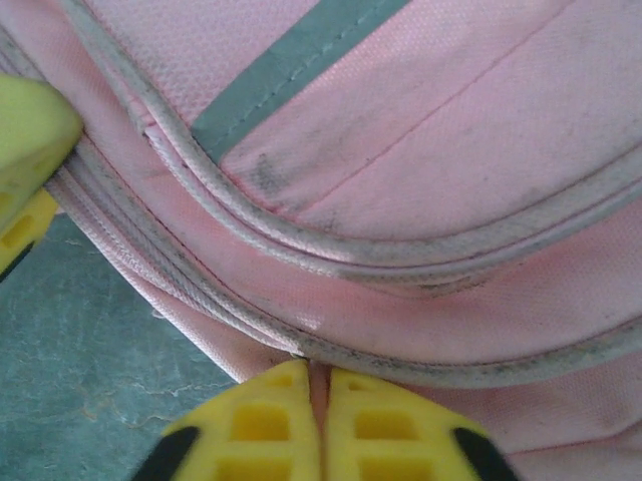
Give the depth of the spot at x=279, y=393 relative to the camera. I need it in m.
It's 0.079 m away.
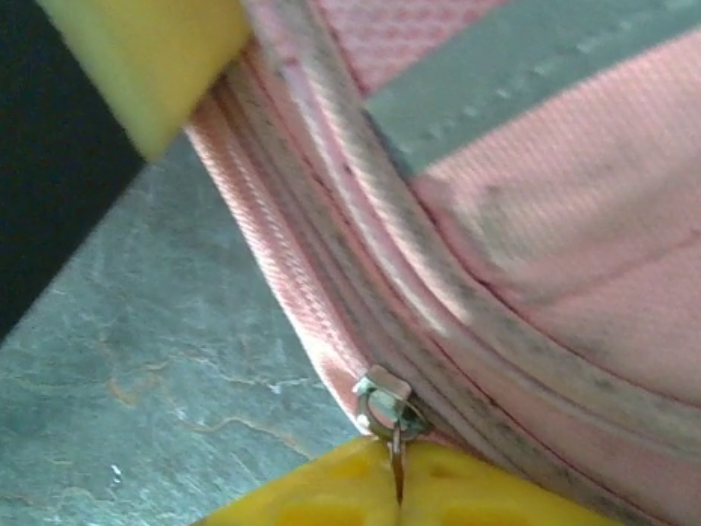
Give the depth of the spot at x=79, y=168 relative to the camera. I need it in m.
It's 0.076 m away.
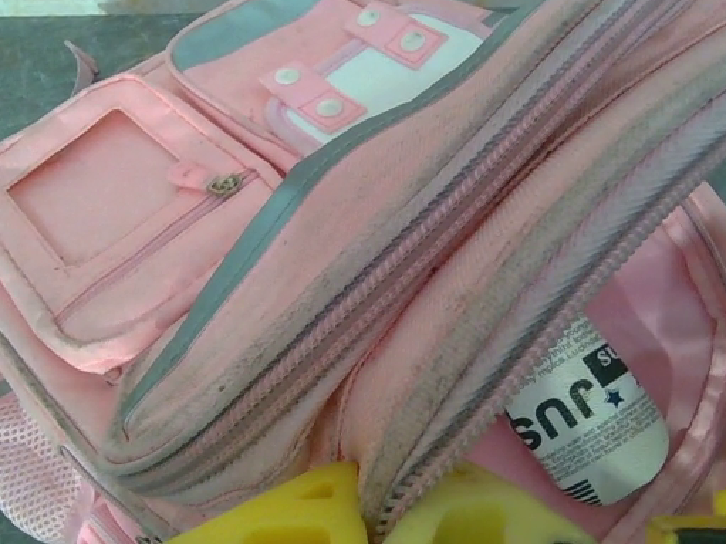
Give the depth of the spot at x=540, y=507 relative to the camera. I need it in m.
It's 0.069 m away.
